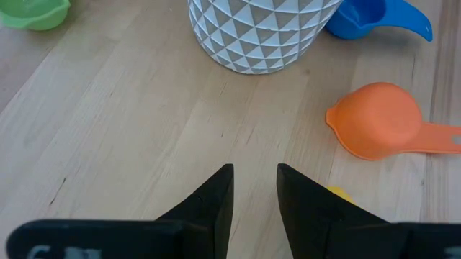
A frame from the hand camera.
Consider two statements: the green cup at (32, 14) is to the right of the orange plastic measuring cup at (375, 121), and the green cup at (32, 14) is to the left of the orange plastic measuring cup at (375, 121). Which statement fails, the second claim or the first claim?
the first claim
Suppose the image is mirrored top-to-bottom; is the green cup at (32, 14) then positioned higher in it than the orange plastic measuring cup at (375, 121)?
no
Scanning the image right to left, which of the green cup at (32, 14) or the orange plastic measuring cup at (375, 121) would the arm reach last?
the green cup
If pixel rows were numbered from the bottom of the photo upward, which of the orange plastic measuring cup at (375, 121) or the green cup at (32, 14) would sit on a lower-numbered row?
the orange plastic measuring cup
